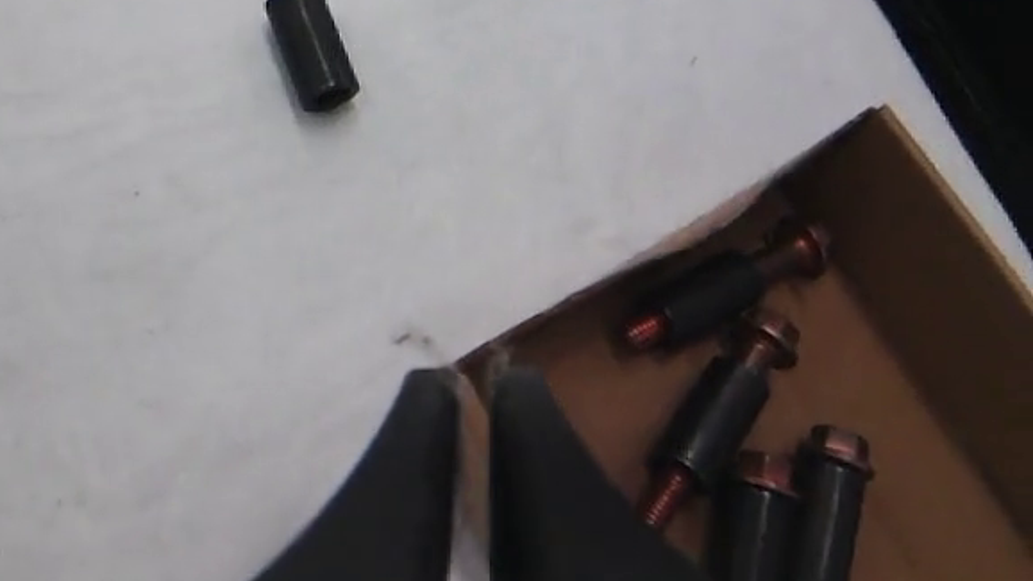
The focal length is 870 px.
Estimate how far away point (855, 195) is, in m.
0.244
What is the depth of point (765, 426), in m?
0.237
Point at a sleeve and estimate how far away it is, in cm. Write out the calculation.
Pixel: (313, 45)
Edge pixels: (280, 59), (341, 37)
Size in pixels = sqrt((341 - 280)^2 + (59 - 37)^2) = 65 px
Real size ≈ 1.7 cm
Distance = focal length * real size / size in pixels = 870 * 1.7 / 65 = 22.8 cm
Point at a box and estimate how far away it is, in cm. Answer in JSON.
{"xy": [944, 238], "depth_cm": 22.7}
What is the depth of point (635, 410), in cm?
23.0
